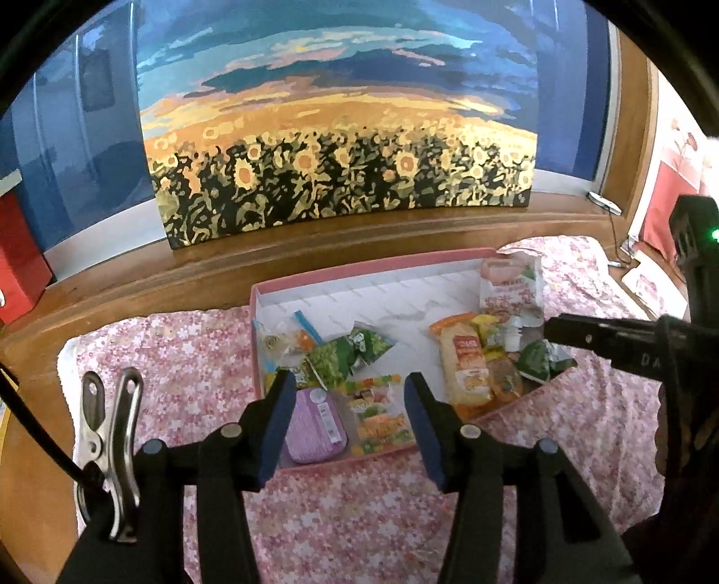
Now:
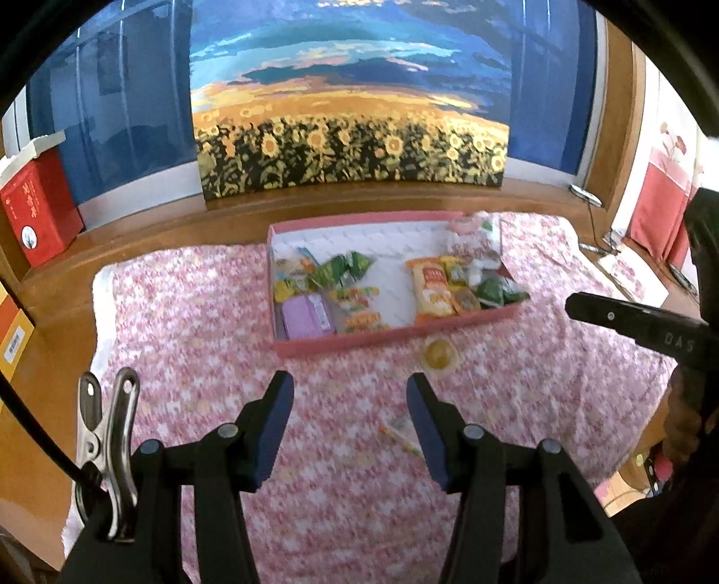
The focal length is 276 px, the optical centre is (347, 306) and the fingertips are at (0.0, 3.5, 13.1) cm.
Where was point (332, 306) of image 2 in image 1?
[341, 407]
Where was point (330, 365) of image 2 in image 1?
[344, 482]
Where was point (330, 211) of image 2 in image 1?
[330, 261]
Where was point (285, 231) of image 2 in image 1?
[273, 291]
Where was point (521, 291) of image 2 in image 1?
[568, 357]
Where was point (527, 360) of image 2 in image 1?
[568, 438]
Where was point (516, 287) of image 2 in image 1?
[562, 352]
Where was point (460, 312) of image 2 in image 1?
[500, 396]
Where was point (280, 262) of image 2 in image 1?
[268, 341]
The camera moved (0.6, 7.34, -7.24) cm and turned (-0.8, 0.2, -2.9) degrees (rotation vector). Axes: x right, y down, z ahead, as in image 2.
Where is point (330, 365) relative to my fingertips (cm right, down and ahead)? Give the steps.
Same point in image 1: (344, 482)
Lens distortion: too large to triangulate
Depth ≈ 24.5 cm
Right of the camera = (x − centre x) × depth ÷ focal length = (330 − 347) × 24.5 ÷ 276 = -1.5 cm
Down from the camera = (y − centre y) × depth ÷ focal length = (365 − 306) × 24.5 ÷ 276 = 5.2 cm
From the fingertips = (right, down, depth) − fingertips = (-1.5, 5.2, 24.5) − (0.0, 3.5, 13.1) = (-1.5, 1.7, 11.4) cm
Between the fingers? no
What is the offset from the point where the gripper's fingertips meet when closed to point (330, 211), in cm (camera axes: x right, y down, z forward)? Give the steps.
Same point in image 1: (330, 261)
Lens distortion: too large to triangulate
Depth ≈ 34.7 cm
Right of the camera ≈ -2.3 cm
Down from the camera ≈ -12.4 cm
From the fingertips = (right, down, depth) − fingertips = (-2.3, -12.4, 34.7) − (0.0, 3.5, 13.1) = (-2.3, -15.9, 21.6) cm
Between the fingers? no
